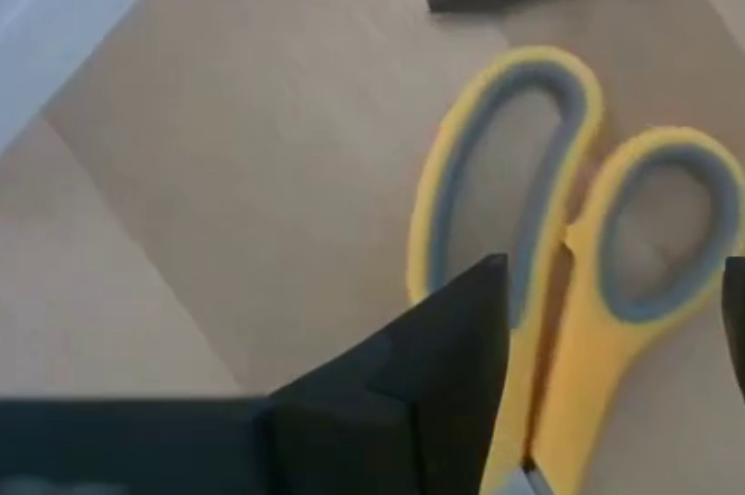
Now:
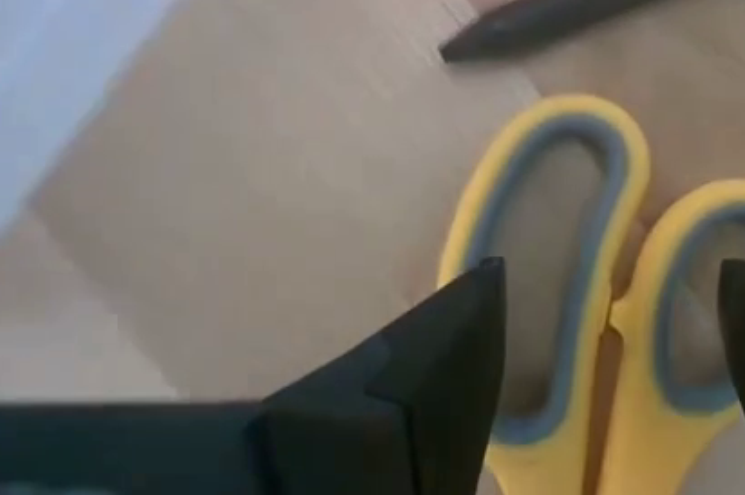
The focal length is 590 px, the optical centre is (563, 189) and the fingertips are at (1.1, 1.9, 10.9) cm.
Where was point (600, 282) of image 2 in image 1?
[555, 210]
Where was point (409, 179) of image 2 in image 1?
[393, 113]
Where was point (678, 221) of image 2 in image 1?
[624, 155]
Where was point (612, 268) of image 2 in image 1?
[565, 196]
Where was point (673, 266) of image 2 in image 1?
[619, 198]
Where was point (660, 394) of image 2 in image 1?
[604, 301]
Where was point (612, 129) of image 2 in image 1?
[571, 76]
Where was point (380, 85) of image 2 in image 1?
[372, 29]
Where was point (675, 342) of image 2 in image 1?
[618, 262]
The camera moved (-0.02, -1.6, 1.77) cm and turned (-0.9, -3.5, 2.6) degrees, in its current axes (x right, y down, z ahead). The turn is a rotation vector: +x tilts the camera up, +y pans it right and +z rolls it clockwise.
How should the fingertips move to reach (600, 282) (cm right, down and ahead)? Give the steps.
In image 1: (555, 210)
Lens distortion: small
With the camera's turn undone = (555, 210) rotated by (0.9, 3.5, -2.6) degrees = (592, 200)
Shift in y = 200 − 282 = -82 px
Pixels from centre = 200 − 189 = 11 px
Depth = (focal length × move down − pixels from centre × move ahead) ÷ shift = (590 × (-1.6) − 11 × 1.77) ÷ (-82) = (-944 − 19.47) ÷ (-82) = -963.47 ÷ (-82) = 11.7 cm
Right of the camera = (x − centre x) × depth ÷ focal length = (600 − 563) × 11.7 ÷ 590 = 0.7 cm
Down from the camera = (y − centre y) × depth ÷ focal length = (282 − 189) × 11.7 ÷ 590 = 1.8 cm
From the fingertips = (right, down, depth) − fingertips = (0.7, 1.8, 11.7) − (1.1, 1.9, 10.9) = (-0.4, -0.1, 0.8) cm
Is that point where the fingertips would close? maybe
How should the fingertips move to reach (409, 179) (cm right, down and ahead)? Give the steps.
In image 1: (393, 113)
Lens distortion: small
With the camera's turn undone = (393, 113) rotated by (0.9, 3.5, -2.6) degrees = (428, 112)
Shift in y = 112 − 179 = -67 px
Pixels from centre = 112 − 189 = -77 px
Depth = (focal length × move down − pixels from centre × move ahead) ÷ shift = (590 × (-1.6) − (-77) × 1.77) ÷ (-67) = (-944 − (-136.29)) ÷ (-67) = -807.71 ÷ (-67) = 12.1 cm
Right of the camera = (x − centre x) × depth ÷ focal length = (409 − 563) × 12.1 ÷ 590 = -3.2 cm
Down from the camera = (y − centre y) × depth ÷ focal length = (179 − 189) × 12.1 ÷ 590 = -0.2 cm
From the fingertips = (right, down, depth) − fingertips = (-3.2, -0.2, 12.1) − (1.1, 1.9, 10.9) = (-4.3, -2.1, 1.2) cm
Is that point where the fingertips would close? no
